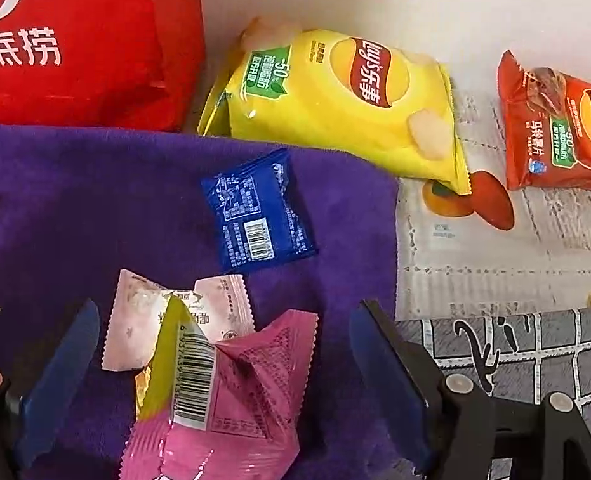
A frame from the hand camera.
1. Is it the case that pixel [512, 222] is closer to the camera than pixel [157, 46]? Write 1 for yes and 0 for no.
0
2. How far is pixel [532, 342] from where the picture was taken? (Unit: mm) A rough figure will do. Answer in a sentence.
The depth is 214 mm.
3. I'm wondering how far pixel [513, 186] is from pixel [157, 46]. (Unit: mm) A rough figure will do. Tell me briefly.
278 mm
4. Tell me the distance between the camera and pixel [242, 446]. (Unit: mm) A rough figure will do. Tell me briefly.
Roughly 120 mm.
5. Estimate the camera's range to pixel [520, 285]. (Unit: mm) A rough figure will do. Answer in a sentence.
It's 240 mm away.
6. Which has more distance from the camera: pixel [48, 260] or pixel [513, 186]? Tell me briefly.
Pixel [513, 186].
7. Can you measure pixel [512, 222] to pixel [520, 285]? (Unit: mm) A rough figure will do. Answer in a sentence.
My estimate is 54 mm.
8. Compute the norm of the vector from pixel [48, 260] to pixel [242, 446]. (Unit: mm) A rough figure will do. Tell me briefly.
roughly 163 mm
